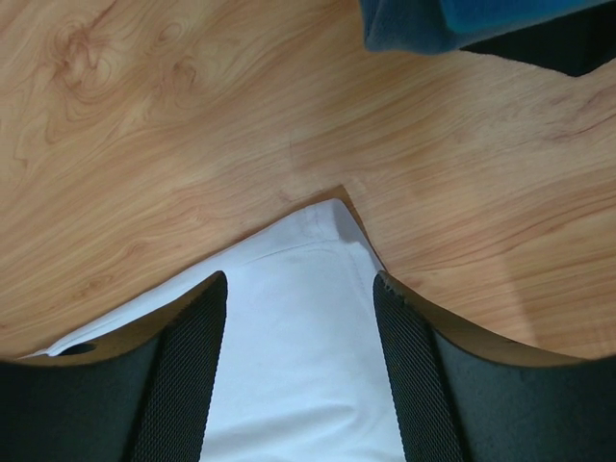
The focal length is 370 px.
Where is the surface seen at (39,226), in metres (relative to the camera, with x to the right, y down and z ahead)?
(-0.183, -0.002, 0.255)

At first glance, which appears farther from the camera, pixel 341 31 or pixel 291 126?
pixel 291 126

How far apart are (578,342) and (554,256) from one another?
58 millimetres

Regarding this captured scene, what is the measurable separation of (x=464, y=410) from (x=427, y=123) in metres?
0.124

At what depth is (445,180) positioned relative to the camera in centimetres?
17.0

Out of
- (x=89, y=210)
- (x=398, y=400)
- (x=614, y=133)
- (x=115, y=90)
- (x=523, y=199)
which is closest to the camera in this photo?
(x=398, y=400)

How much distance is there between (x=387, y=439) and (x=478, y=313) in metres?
0.139

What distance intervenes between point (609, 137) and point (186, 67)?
7.15 inches

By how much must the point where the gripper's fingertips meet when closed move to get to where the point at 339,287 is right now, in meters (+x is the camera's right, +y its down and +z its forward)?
(0.022, 0.013, 0.067)

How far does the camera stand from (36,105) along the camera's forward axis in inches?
8.06

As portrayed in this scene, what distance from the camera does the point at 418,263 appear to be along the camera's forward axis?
0.641 ft

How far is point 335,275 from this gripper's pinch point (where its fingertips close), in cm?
6.6

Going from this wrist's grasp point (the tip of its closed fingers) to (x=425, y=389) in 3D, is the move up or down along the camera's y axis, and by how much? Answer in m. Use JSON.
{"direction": "down", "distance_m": 0.017}

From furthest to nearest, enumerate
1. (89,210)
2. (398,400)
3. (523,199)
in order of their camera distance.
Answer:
(89,210)
(523,199)
(398,400)

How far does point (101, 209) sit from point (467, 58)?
217 mm

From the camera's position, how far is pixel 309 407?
0.920ft

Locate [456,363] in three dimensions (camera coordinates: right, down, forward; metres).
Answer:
(0.029, 0.025, 0.069)

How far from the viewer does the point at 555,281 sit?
0.181 meters

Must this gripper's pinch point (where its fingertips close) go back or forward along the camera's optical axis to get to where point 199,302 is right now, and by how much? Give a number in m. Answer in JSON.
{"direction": "back", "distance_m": 0.040}

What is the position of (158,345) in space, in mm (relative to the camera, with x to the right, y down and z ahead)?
(-31, 25, 80)

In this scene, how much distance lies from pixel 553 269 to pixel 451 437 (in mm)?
141

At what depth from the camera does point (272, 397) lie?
0.940 ft

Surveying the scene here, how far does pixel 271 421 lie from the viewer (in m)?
0.302

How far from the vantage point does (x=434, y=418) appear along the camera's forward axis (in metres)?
0.081

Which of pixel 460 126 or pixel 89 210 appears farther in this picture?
pixel 89 210

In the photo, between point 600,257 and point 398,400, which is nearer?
point 398,400

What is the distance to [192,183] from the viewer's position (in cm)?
20.5
